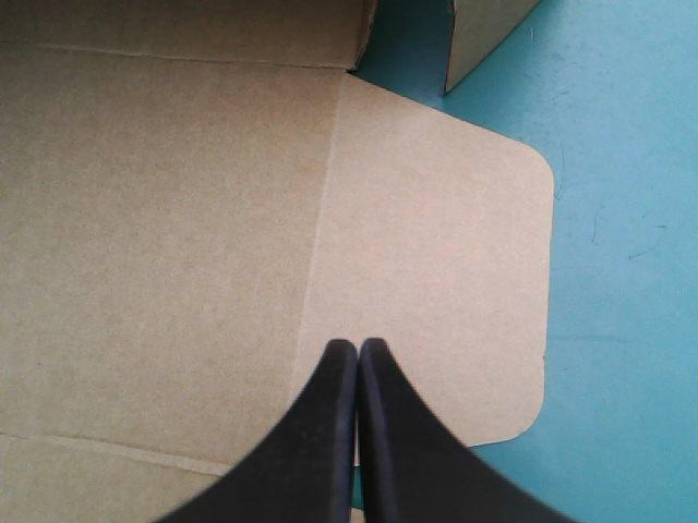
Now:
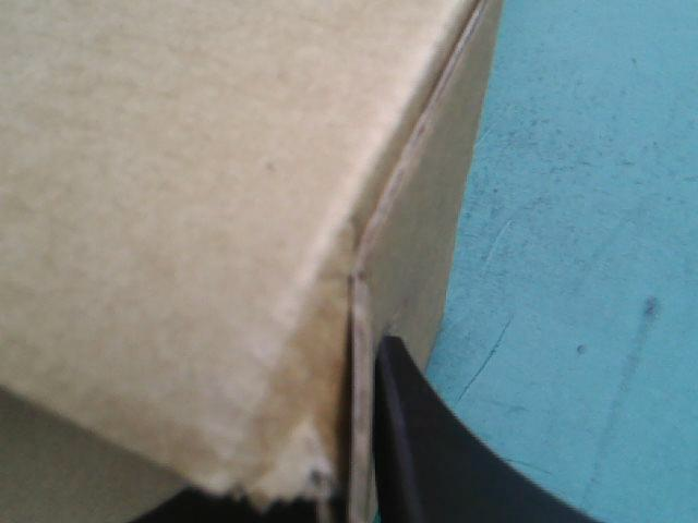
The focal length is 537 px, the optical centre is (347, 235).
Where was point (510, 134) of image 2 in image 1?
out of view
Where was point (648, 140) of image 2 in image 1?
out of view
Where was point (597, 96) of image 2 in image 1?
out of view
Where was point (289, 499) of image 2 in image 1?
on the gripper
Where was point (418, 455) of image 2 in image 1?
on the gripper
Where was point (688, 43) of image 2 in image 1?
out of view
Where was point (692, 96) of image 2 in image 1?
out of view
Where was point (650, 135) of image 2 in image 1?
out of view
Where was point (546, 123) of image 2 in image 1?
out of view
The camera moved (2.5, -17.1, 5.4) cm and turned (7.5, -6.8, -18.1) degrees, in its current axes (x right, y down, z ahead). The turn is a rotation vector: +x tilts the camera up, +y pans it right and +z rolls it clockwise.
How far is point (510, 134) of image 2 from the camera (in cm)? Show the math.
Match in image 1: out of view, so can't triangulate
Estimated depth ≈ 29.3 cm
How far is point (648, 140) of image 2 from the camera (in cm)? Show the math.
Match in image 1: out of view, so can't triangulate
Estimated depth ≈ 28.3 cm
